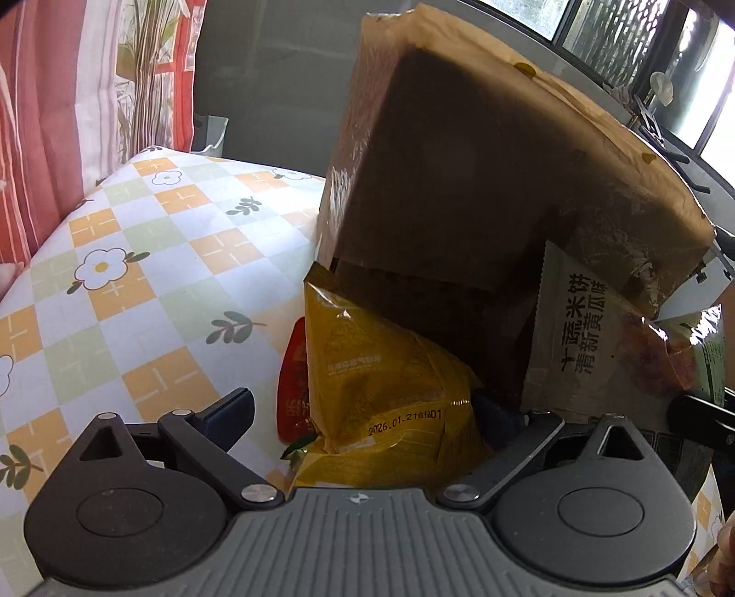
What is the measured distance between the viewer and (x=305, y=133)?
130.3cm

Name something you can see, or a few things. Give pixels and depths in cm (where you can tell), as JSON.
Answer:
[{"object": "tabletop", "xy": [152, 275], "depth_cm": 25.7}, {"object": "red packet", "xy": [294, 391], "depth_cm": 21.3}, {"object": "yellow snack packet", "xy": [381, 391]}, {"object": "brown paper bag", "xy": [460, 183], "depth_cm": 15.0}]

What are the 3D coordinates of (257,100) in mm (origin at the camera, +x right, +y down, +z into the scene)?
(-414, -849, 1154)

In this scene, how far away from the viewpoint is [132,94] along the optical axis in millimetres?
352

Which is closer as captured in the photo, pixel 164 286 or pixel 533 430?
pixel 533 430

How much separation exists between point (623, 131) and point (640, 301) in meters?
0.159

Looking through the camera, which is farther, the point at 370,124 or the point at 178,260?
the point at 178,260

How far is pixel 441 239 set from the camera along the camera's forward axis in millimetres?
176

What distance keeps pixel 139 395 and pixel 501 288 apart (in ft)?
0.804

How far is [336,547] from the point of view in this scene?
46mm

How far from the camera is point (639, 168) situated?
0.126 m

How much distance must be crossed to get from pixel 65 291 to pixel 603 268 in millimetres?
418

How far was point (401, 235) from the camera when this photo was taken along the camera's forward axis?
0.575 feet

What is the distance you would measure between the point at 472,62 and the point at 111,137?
19.49 inches

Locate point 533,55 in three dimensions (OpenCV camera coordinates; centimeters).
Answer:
(78.4, -115.8, 107.8)

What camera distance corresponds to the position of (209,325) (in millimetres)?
244

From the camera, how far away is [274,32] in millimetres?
945

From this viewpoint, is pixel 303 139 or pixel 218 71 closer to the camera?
pixel 218 71
